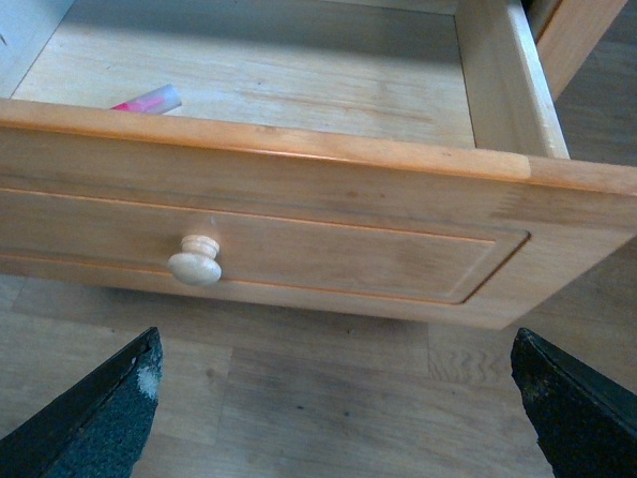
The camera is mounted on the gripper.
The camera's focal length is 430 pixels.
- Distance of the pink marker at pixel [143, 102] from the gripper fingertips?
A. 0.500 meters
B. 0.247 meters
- B.
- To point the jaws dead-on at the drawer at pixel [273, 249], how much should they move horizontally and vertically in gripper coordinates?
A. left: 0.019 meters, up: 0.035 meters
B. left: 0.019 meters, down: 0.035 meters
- B.
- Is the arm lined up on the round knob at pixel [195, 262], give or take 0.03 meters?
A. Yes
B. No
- B.
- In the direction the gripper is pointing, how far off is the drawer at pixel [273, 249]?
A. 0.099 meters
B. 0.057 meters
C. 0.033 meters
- A.
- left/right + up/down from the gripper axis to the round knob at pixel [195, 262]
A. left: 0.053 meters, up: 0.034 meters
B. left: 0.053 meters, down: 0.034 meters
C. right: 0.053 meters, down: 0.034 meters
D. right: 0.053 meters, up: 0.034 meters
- B.
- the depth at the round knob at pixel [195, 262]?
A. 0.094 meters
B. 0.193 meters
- B.
